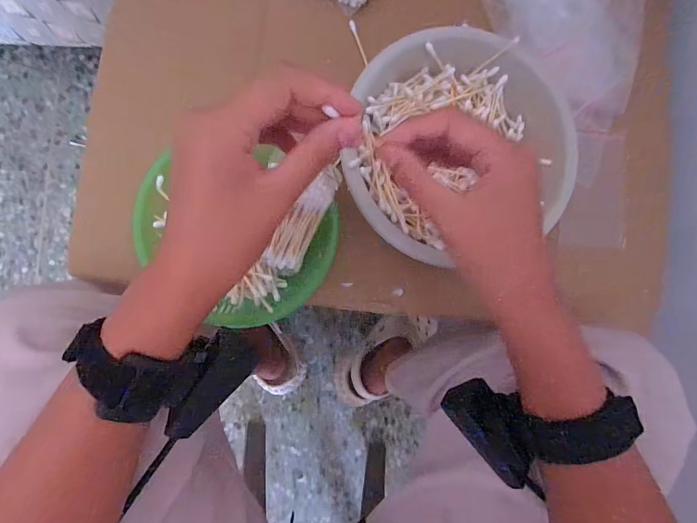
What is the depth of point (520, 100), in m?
0.303
